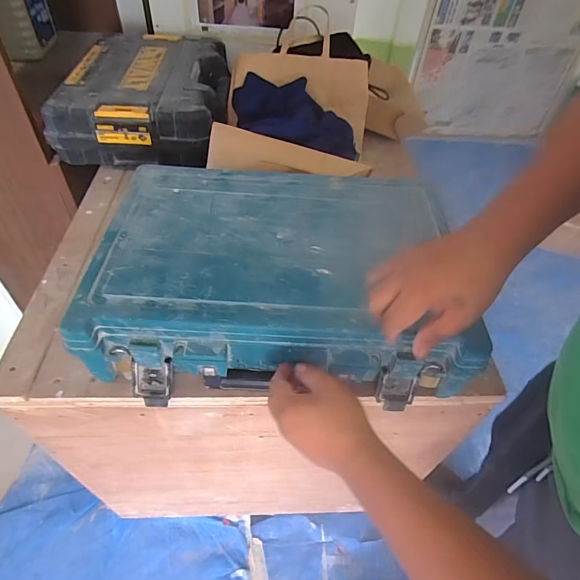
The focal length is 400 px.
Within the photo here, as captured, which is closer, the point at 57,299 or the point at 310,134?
the point at 57,299

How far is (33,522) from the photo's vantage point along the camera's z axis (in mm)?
1023

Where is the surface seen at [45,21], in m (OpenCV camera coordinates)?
(-0.659, -0.725, 1.079)

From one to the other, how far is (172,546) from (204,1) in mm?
1384

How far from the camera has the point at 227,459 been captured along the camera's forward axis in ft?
2.197

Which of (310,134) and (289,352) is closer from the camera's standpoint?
(289,352)

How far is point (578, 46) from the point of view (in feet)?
6.757

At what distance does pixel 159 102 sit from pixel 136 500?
806 mm

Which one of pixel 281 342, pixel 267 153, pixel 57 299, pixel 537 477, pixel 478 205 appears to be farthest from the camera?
pixel 478 205

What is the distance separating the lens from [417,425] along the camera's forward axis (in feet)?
1.952

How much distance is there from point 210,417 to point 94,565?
0.769 m

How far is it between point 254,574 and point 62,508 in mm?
532

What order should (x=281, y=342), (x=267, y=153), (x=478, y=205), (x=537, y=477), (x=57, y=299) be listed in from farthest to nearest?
(x=478, y=205), (x=267, y=153), (x=57, y=299), (x=537, y=477), (x=281, y=342)

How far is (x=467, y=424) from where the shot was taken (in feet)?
1.950

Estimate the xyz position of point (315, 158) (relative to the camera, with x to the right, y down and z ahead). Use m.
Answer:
(0.046, -0.233, 0.706)

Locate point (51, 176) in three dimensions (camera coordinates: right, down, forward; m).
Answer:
(-0.485, -0.232, 0.811)

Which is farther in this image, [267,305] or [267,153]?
[267,153]

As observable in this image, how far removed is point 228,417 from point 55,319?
0.284 metres

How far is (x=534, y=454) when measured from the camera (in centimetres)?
51.4

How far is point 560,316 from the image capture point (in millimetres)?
1609

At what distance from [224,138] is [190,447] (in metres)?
0.528

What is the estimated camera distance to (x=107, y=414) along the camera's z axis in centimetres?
52.7

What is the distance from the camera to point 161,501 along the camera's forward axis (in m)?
0.849
